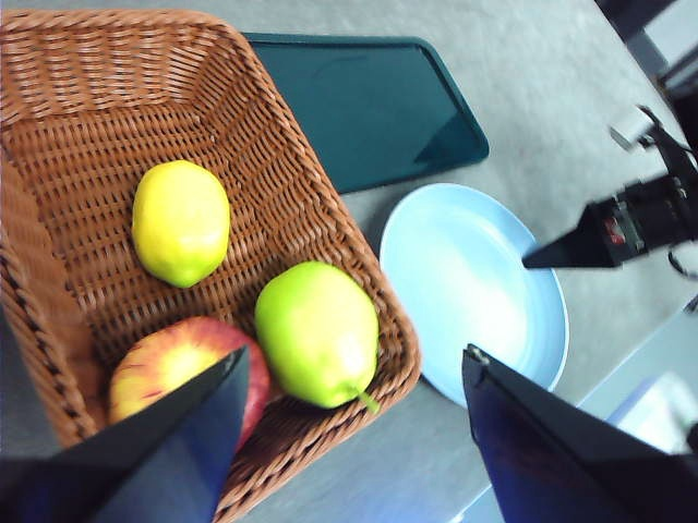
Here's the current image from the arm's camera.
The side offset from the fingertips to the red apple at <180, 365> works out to eight centimetres to the left.
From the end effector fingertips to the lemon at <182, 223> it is eighteen centimetres.
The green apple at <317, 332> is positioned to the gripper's left.
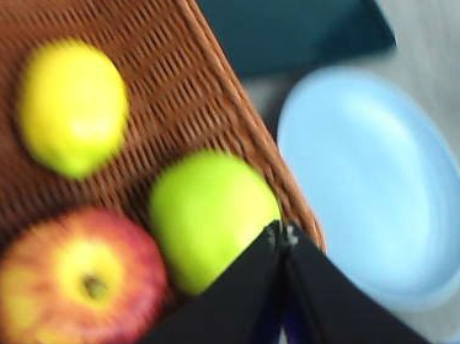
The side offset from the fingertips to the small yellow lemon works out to eleven centimetres to the left.
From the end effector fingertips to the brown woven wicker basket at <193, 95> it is twenty-four centimetres.
